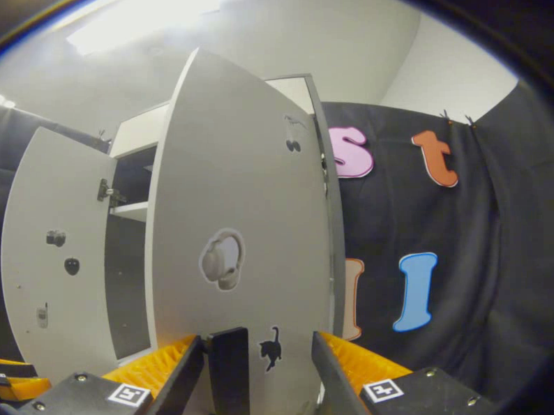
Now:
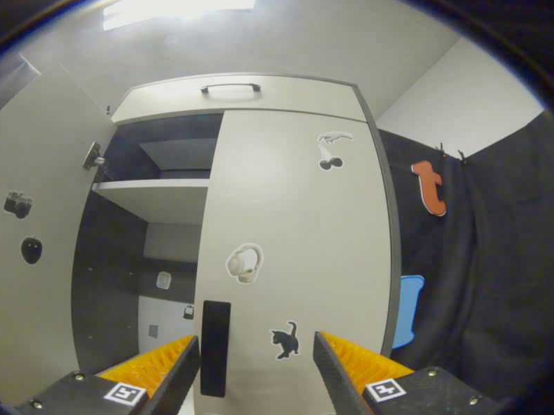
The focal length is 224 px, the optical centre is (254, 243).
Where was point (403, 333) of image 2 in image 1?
[415, 315]
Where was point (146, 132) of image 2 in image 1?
[143, 159]
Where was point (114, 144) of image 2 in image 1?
[118, 175]
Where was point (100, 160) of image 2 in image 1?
[110, 191]
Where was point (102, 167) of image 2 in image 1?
[113, 195]
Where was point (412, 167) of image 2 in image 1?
[413, 139]
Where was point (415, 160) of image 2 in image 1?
[415, 132]
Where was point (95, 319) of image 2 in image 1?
[128, 310]
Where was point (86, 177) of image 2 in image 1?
[102, 206]
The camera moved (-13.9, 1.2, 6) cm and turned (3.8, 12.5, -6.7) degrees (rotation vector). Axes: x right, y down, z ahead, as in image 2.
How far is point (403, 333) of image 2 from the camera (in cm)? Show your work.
In image 1: (415, 315)
Lens distortion: too large to triangulate
Depth by eye ≈ 61.8 cm
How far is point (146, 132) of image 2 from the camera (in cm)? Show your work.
In image 1: (143, 159)
Lens distortion: too large to triangulate
Depth by eye ≈ 37.8 cm
